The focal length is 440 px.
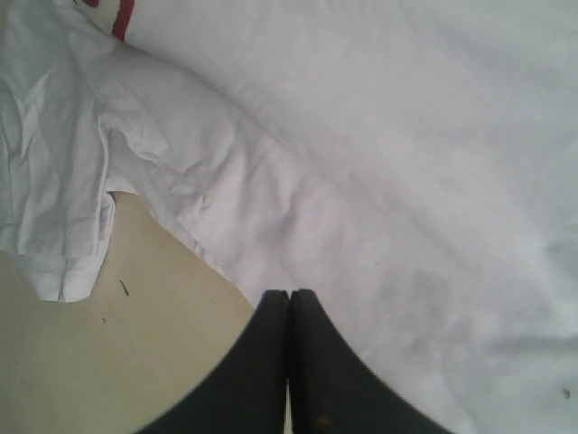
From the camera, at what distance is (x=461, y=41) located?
20.7 centimetres

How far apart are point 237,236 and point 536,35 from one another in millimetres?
183

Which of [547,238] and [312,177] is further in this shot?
[312,177]

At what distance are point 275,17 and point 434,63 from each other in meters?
0.092

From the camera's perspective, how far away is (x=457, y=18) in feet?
0.683

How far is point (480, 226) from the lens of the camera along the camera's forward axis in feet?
0.654

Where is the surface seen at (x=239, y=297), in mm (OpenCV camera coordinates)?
(-29, 59, 270)

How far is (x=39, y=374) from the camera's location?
37.5 cm

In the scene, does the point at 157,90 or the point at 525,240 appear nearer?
the point at 525,240

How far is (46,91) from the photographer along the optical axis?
389mm

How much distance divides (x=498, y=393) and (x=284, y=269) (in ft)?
0.388

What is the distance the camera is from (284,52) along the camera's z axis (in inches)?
9.72

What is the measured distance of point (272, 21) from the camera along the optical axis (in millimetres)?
249

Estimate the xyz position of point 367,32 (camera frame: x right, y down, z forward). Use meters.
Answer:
(0.041, -0.086, 0.229)

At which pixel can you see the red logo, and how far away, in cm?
(122,21), 29.7 cm

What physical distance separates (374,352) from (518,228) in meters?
0.090

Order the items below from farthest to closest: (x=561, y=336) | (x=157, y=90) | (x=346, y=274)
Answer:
(x=157, y=90)
(x=346, y=274)
(x=561, y=336)

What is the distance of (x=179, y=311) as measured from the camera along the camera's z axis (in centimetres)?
29.5
